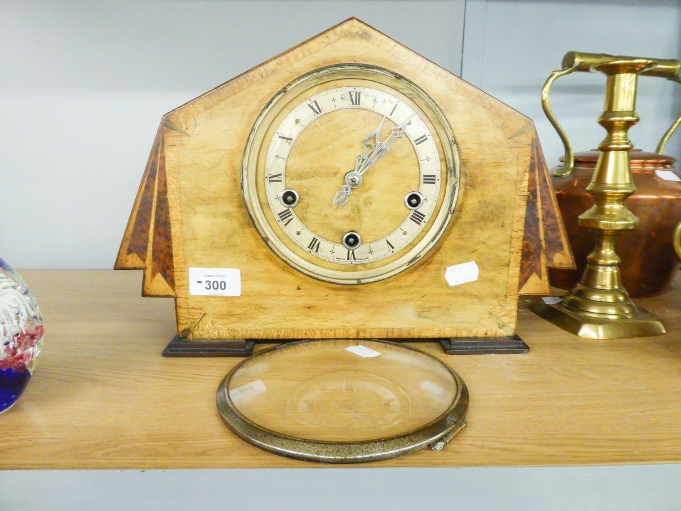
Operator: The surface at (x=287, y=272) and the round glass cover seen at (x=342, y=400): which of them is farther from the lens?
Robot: The surface at (x=287, y=272)
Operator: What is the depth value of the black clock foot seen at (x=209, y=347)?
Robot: 0.487 m
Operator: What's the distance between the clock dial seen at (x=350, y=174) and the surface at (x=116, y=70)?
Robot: 0.369 m
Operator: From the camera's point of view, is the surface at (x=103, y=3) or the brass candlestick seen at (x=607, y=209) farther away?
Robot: The surface at (x=103, y=3)
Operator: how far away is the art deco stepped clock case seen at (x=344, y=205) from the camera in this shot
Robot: 0.479 m
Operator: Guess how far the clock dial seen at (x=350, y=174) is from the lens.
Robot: 0.470 m
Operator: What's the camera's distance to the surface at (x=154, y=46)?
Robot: 0.697 m
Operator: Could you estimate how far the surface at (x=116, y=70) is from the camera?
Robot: 0.702 m
